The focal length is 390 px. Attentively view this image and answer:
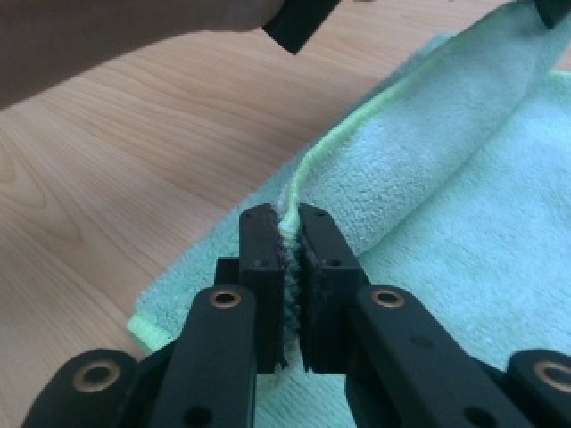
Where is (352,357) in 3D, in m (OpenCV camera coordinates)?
(0.013, 0.027, 0.075)

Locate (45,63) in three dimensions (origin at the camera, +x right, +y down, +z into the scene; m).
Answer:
(-0.071, -0.045, 0.109)

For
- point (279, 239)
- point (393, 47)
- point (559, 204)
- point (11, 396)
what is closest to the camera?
point (279, 239)

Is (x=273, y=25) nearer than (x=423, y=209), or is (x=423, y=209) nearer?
(x=273, y=25)

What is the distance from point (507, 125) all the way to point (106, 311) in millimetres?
220

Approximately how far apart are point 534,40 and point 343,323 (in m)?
0.19

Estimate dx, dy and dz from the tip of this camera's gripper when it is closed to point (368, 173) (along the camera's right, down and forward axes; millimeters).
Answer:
(30, -20, 24)

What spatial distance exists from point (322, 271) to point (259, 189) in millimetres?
126

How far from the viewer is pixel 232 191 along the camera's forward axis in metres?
0.20

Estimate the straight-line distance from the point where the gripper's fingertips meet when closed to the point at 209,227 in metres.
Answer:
0.08

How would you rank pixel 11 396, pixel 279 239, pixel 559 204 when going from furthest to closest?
pixel 559 204
pixel 11 396
pixel 279 239

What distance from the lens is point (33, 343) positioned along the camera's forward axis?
14.8 cm

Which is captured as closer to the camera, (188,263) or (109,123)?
(188,263)

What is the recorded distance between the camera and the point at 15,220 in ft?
0.64

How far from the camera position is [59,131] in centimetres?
25.1

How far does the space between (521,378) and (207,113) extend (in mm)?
227

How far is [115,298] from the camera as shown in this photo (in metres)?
0.16

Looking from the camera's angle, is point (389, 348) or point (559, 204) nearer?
point (389, 348)

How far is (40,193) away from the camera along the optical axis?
209 mm

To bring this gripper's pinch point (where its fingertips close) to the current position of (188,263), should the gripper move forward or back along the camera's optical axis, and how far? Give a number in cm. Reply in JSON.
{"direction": "forward", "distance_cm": 5.7}

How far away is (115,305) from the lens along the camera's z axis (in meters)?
0.16

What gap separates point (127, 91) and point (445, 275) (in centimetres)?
24.3

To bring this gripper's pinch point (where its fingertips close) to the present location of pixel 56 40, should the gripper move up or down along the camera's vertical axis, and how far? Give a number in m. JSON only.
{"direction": "up", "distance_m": 0.057}

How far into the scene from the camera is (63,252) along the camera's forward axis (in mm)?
179

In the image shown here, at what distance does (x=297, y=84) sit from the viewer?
0.26 metres

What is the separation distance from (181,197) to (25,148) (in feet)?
0.42

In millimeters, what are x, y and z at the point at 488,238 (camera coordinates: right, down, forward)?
(83, 10, 169)
